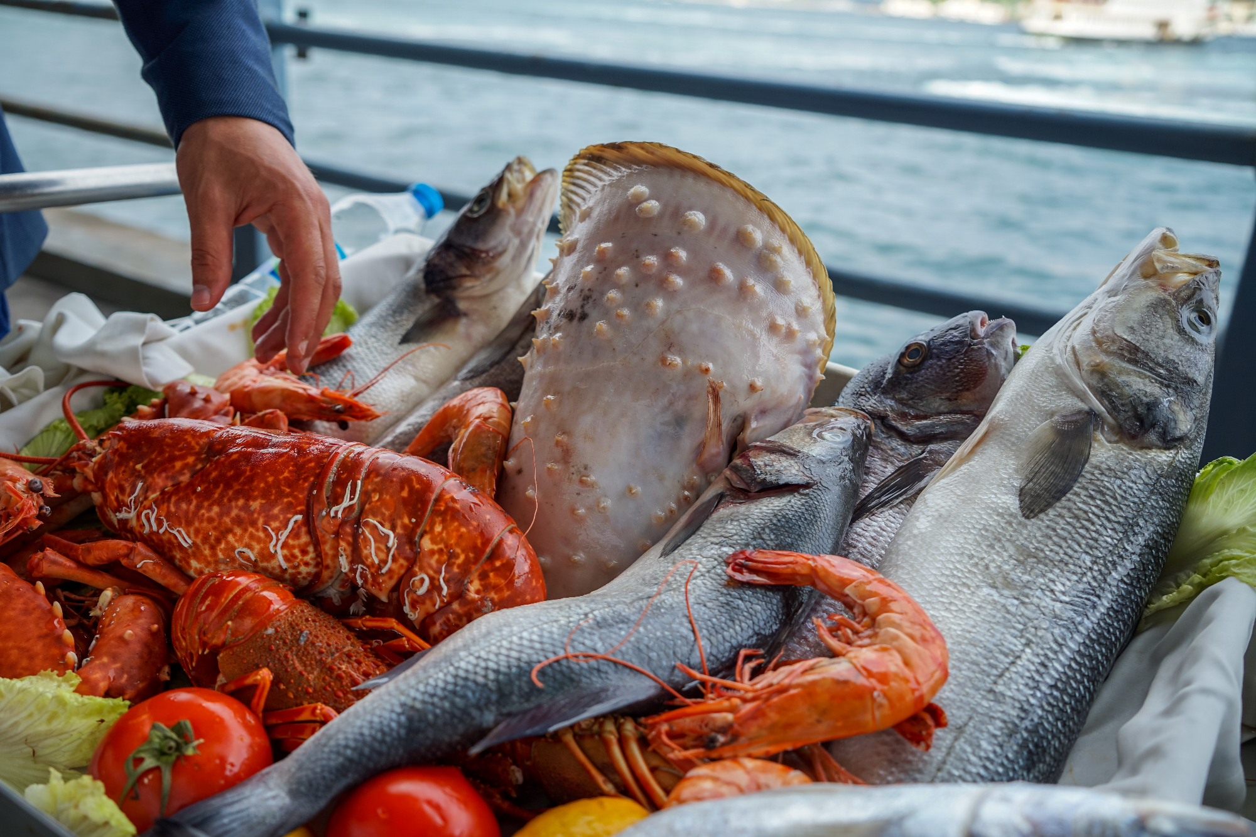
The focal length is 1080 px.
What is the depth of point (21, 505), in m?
0.56
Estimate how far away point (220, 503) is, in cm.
55.5
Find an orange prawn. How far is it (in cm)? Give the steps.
Position in the image: (822, 685)
Endpoints: (652, 745), (928, 620)
Span in pixels = √((928 - 652)² + (745 - 620)²) = 303 px
Real span ≈ 12.0 cm
Distance from the camera = focal length · real span / span in pixels = 1080 · 12.0 / 303 = 42.8 cm
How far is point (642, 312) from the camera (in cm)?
57.0
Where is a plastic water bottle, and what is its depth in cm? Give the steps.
Position in the image: (382, 215)
Endpoints: (331, 230), (443, 201)
Span in pixels = √((443 - 331)² + (230 - 201)²) = 116 px
Real span ≈ 10.7 cm
Distance from the camera = focal length · real span / span in pixels = 1080 · 10.7 / 116 = 99.6 cm
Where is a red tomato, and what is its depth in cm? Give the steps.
Position in the image: (188, 772)
Endpoints: (93, 775), (261, 725)
Span in pixels = √((261 - 93)² + (775 - 725)²) = 175 px
Real span ≈ 7.2 cm
Distance from the camera = focal length · real span / span in pixels = 1080 · 7.2 / 175 = 44.4 cm
